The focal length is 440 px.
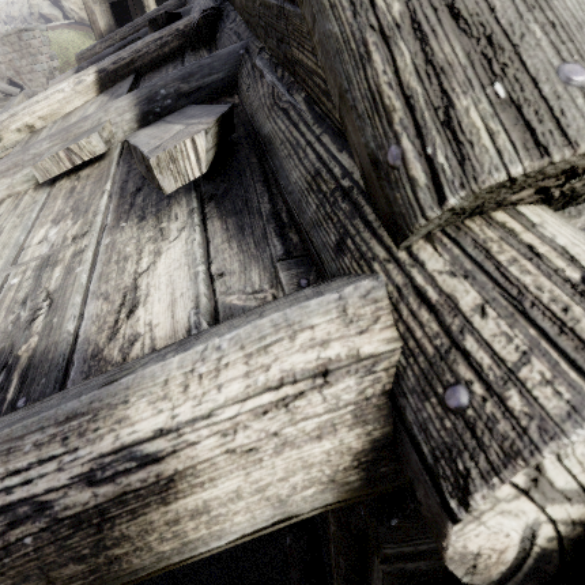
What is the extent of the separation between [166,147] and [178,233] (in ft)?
0.96

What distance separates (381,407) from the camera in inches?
27.6

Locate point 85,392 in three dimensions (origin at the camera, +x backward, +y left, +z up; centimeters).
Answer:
(-82, 40, -19)

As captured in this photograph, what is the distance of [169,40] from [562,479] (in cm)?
433

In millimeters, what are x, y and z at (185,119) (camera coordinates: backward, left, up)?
(-1782, 454, 736)

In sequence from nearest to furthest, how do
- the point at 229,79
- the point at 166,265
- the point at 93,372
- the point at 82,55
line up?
the point at 93,372 → the point at 166,265 → the point at 229,79 → the point at 82,55

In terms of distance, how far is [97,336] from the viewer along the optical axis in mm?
1169

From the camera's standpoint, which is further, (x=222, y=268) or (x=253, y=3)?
(x=253, y=3)

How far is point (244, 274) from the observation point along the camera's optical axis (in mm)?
1154

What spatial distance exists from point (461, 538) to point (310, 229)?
694 mm

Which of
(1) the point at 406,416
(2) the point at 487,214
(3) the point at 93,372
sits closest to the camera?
(1) the point at 406,416

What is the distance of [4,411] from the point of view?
3.51 ft

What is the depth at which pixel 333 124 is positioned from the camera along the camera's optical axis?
1.14 m

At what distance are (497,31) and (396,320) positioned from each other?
448 mm

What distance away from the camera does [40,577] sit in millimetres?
749

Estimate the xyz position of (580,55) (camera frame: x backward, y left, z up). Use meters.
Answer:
(-0.63, -0.40, 0.33)

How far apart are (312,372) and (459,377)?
22 cm

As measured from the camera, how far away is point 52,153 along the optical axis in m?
2.23

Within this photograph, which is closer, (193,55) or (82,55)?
(193,55)

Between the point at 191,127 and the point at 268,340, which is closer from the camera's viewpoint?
the point at 268,340

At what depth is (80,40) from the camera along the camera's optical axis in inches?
1411

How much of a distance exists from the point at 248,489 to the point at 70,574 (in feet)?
1.19

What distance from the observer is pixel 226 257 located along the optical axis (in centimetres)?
124
